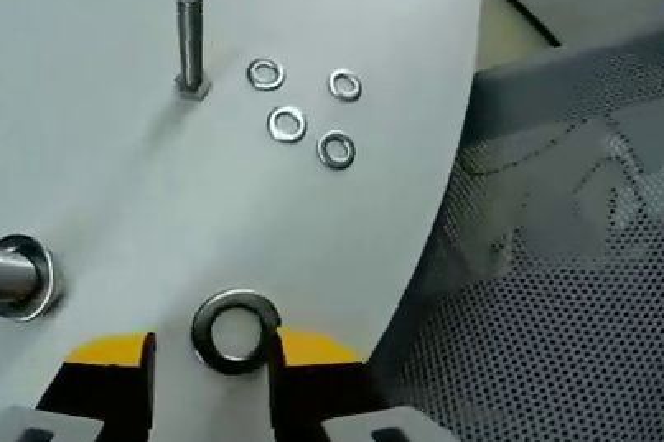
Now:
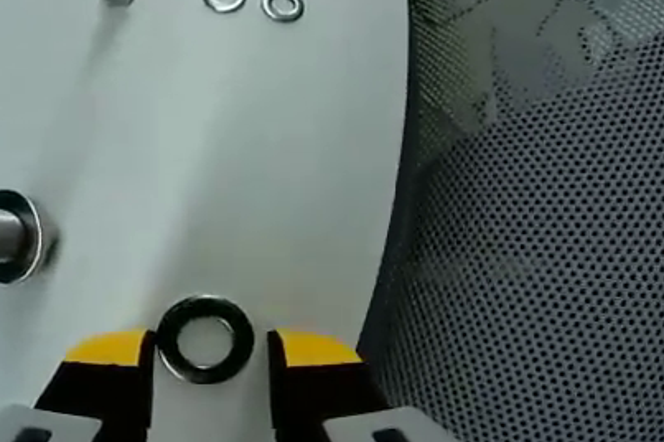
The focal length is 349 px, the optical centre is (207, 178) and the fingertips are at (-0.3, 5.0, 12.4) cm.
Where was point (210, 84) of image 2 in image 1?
[244, 208]
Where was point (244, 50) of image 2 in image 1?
[287, 183]
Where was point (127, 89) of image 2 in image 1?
[169, 186]
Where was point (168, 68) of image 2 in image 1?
[213, 179]
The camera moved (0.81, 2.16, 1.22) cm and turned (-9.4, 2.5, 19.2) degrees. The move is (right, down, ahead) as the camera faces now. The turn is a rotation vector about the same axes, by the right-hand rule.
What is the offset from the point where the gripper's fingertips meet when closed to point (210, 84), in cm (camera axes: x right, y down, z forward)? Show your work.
In image 1: (244, 208)
Lens distortion: small
Corrected for the turn = (244, 208) rotated by (9.4, -2.5, -19.2) degrees = (227, 140)
Shift in y = 140 - 84 = 56 px
Pixels from centre = 140 - 178 = -38 px
Depth = (focal length * move down - pixels from centre * move ahead) / shift = (349 * 2.16 - (-38) * 1.22) / 56 = (753.84 - (-46.36)) / 56 = 800.2 / 56 = 14.3 cm
Right of the camera = (x - centre x) * depth / focal length = (210 - 207) * 14.3 / 349 = 0.1 cm
Down from the camera = (y - centre y) * depth / focal length = (84 - 178) * 14.3 / 349 = -3.9 cm
Offset = (right, down, depth) - fingertips = (0.1, -3.9, 14.3) - (-0.3, 5.0, 12.4) = (0.4, -8.9, 1.9) cm
Between the fingers? no
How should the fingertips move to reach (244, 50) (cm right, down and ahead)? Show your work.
In image 1: (287, 183)
Lens distortion: too large to triangulate
Depth ~ 13.9 cm
Right of the camera ~ 1.6 cm
Down from the camera ~ -5.4 cm
Offset = (right, down, depth) - fingertips = (1.6, -5.4, 13.9) - (-0.3, 5.0, 12.4) = (1.9, -10.4, 1.5) cm
Between the fingers? no
